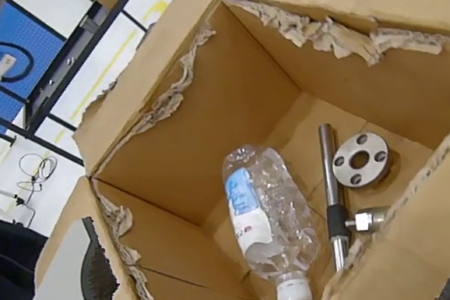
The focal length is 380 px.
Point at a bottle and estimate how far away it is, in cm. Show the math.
Position in the image: (270, 214)
Edges: (237, 238), (312, 216)
Span in pixels = sqrt((312 - 237)^2 + (238 - 216)^2) = 78 px
Physical span ≈ 7.7 cm
Distance = focal length * physical span / span in pixels = 380 * 7.7 / 78 = 37.5 cm
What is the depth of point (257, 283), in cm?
40.5
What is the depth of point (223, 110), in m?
0.427
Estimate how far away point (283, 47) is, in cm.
36.0
